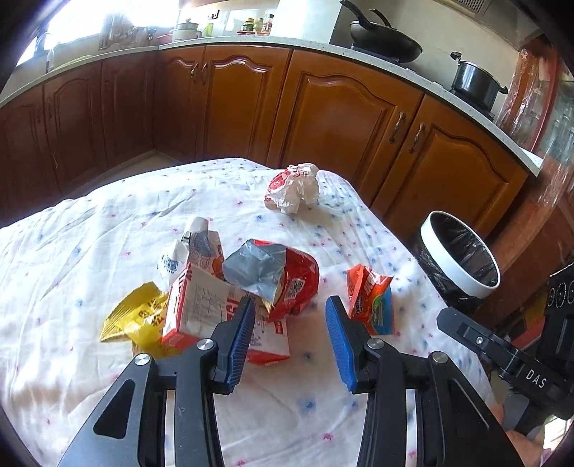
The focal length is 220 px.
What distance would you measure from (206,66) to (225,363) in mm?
1127

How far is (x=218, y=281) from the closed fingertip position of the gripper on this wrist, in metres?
0.05

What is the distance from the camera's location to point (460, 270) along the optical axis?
0.26m

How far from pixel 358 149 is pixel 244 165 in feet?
1.32

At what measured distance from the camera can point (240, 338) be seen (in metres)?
0.09

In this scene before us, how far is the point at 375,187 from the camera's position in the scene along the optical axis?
0.72 meters

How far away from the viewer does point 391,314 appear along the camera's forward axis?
20.8 cm

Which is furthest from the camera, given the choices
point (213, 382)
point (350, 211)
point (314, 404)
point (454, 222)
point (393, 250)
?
point (454, 222)

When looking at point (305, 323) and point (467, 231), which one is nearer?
point (305, 323)

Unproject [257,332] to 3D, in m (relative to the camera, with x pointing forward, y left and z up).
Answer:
(0.143, 0.022, -0.060)

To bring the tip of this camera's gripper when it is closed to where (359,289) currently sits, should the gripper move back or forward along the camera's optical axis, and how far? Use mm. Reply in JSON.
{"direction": "forward", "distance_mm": 59}

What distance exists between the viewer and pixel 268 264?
0.15 metres

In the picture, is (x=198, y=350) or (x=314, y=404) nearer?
(x=198, y=350)

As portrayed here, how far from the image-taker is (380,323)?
19.9 cm

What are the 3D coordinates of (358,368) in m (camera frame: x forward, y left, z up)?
(0.068, -0.025, -0.044)

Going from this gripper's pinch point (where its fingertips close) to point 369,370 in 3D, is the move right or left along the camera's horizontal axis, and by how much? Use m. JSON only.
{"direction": "right", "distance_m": 0.029}

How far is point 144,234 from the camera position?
0.727ft

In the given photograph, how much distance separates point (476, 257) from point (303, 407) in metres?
0.47

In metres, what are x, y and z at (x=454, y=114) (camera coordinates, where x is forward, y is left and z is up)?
(0.438, -0.490, 0.383)

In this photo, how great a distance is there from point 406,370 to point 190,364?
78 mm

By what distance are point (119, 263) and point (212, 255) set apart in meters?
0.12

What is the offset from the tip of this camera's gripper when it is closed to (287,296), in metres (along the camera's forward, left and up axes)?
(0.022, 0.001, -0.002)

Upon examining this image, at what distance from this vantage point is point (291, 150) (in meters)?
0.80

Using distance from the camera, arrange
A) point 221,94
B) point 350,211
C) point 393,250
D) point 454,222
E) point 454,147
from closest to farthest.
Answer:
point 393,250
point 350,211
point 454,222
point 454,147
point 221,94

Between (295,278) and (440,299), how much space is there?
229mm

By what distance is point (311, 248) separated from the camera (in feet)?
0.87

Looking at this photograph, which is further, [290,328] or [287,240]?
[287,240]
